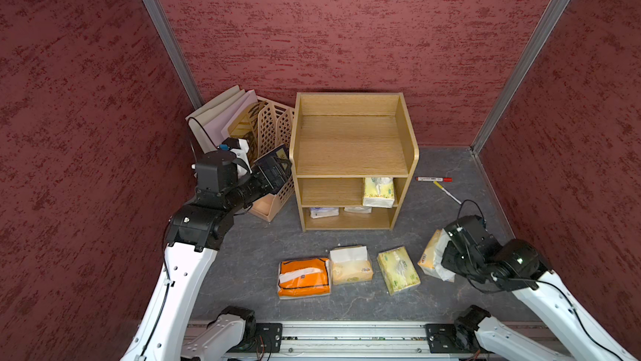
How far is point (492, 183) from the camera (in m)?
1.17
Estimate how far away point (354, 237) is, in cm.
95.7
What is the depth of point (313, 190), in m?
0.87
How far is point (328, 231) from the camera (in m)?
0.97
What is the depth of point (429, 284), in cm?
85.5
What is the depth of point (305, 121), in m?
0.86
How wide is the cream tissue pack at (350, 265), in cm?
12.8
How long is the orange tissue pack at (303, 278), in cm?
15.6
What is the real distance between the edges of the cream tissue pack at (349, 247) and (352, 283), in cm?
10.8
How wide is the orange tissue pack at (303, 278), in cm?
11.1
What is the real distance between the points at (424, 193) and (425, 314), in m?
0.45
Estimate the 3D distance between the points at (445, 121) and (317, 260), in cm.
79.6
